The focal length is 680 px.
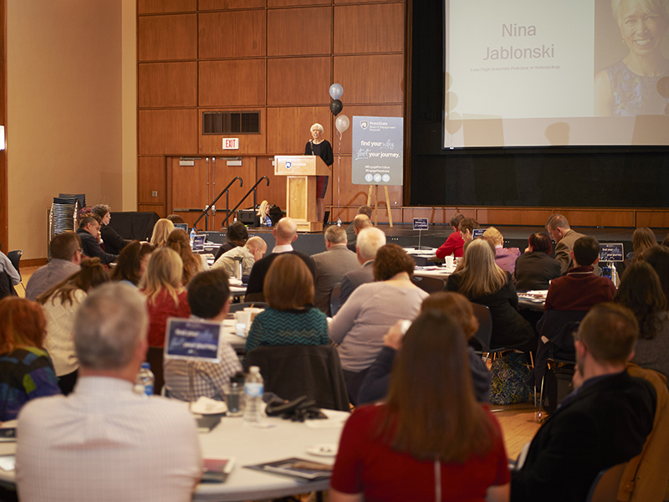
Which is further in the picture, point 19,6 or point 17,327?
point 19,6

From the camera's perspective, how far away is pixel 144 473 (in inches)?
61.5

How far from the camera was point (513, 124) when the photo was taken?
13.2 metres

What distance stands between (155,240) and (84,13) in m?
9.91

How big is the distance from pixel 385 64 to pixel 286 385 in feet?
38.1

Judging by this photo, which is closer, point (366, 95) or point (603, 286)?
point (603, 286)

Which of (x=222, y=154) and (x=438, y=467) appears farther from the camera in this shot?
(x=222, y=154)

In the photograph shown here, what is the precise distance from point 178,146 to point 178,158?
0.28 m

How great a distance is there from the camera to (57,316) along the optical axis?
348 cm

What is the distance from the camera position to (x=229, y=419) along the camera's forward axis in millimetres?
2390

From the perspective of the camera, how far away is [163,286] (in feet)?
11.7

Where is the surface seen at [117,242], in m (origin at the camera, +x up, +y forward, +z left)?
(0.11, 8.68, 2.78)

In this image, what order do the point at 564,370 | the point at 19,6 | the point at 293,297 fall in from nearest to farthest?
the point at 293,297 < the point at 564,370 < the point at 19,6

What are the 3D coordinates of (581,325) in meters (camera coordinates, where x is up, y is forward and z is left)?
(-0.25, 2.27, -0.82)

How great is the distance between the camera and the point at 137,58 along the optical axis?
597 inches

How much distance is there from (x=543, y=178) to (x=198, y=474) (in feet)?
42.7

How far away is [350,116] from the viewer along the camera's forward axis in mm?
13944

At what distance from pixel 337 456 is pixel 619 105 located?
12526 millimetres

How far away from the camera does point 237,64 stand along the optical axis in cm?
1447

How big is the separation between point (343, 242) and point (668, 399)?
348 cm

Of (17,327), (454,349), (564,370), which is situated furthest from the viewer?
(564,370)

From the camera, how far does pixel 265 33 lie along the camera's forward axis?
14.3 m

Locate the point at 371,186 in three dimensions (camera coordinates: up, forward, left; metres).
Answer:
(1.17, 12.33, -0.67)
